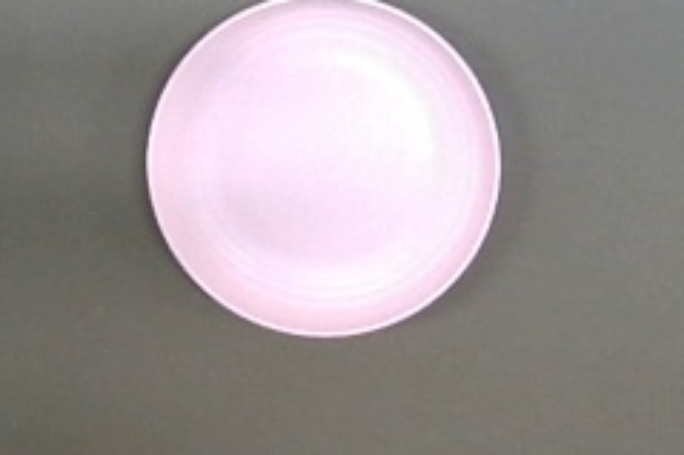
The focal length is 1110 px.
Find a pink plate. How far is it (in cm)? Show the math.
Location: (324, 150)
Edges: (147, 165), (499, 165)
Size in the image = 499 - 147 = 352 px
Real size ~ 19.8 cm
Depth = focal length * real size / size in the image = 1110 * 19.8 / 352 = 62.4 cm
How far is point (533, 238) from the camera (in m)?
0.651
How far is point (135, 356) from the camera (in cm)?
66.3
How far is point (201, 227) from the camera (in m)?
0.635
